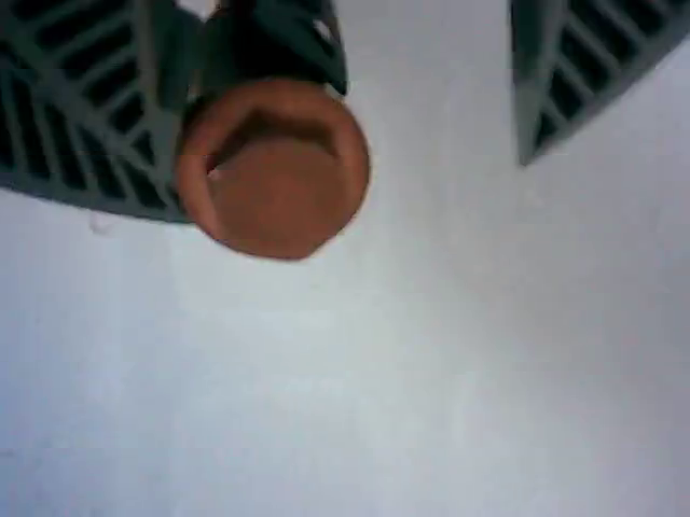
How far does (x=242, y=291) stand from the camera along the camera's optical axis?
0.228 meters

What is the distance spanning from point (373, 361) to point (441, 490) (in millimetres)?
74

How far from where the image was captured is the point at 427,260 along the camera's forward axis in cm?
24.0

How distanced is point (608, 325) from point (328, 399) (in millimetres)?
149

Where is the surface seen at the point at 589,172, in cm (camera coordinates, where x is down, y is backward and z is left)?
(-4.4, -25.0, -12.5)

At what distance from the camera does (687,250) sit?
0.845ft

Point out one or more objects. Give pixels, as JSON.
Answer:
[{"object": "bolt", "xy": [275, 173]}]

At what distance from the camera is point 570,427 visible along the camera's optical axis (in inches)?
9.88

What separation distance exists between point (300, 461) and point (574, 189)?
7.55 inches

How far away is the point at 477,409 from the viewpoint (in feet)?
0.802

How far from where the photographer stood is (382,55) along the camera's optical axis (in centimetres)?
23.5

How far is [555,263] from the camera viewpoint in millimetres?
248

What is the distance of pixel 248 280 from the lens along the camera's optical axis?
0.750 ft

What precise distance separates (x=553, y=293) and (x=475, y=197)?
6.4cm

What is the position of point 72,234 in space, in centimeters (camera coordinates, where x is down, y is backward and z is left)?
(-1.1, -21.8, 12.1)
